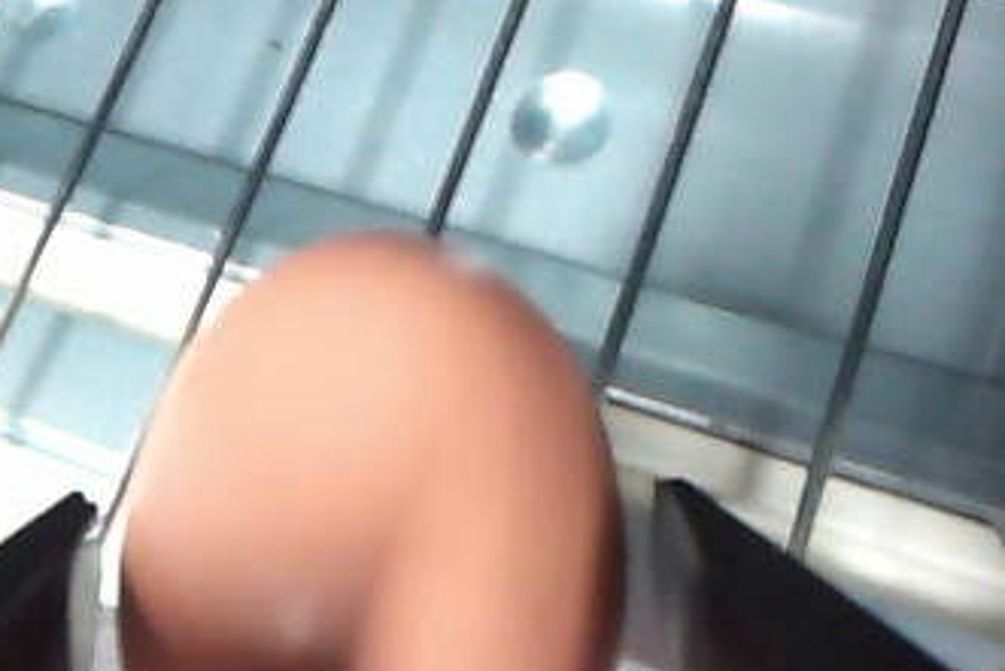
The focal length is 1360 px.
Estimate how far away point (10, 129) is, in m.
0.241
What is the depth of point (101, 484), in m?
0.220
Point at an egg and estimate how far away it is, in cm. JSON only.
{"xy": [371, 572], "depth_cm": 10.2}
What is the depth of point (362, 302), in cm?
11.5
